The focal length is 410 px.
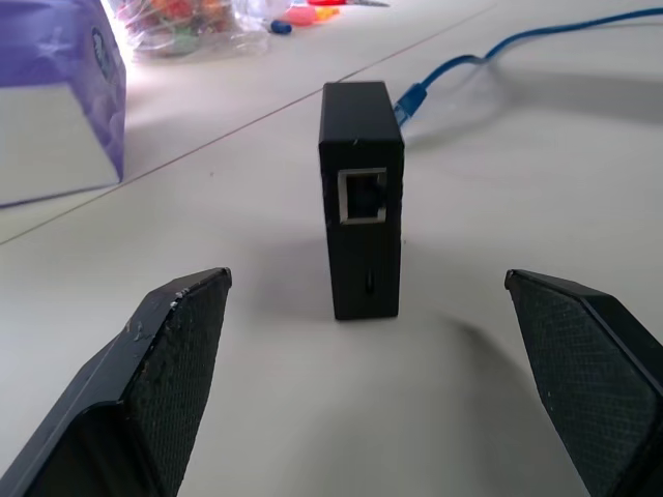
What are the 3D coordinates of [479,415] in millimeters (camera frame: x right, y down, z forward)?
(34, 38, 94)

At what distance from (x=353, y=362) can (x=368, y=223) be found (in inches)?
1.51

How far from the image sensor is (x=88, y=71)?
0.196 metres

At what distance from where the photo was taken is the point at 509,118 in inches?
8.57

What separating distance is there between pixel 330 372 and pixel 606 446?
0.062 metres

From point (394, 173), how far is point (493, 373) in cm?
5.6

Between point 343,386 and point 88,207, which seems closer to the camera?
point 343,386

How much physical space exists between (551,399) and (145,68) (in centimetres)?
43.3

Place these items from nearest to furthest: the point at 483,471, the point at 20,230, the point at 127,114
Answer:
the point at 483,471 < the point at 20,230 < the point at 127,114

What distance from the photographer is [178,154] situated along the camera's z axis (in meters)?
0.233

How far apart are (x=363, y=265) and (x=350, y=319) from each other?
2.1 centimetres

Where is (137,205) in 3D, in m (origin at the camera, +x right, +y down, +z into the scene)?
(-0.092, -0.022, 0.196)

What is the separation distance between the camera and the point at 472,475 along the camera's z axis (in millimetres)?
83

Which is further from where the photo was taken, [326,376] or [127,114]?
[127,114]

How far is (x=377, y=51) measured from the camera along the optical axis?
358mm

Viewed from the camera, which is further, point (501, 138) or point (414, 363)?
point (501, 138)

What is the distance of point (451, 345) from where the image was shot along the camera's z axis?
111 millimetres

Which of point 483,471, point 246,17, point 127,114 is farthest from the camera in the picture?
point 246,17

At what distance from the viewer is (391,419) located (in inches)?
3.80

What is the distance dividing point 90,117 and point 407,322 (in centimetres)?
17.3

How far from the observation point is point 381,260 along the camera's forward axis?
10.9cm

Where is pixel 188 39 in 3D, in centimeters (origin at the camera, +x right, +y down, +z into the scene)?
(-14.2, -21.2, 40.6)

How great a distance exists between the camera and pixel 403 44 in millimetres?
371
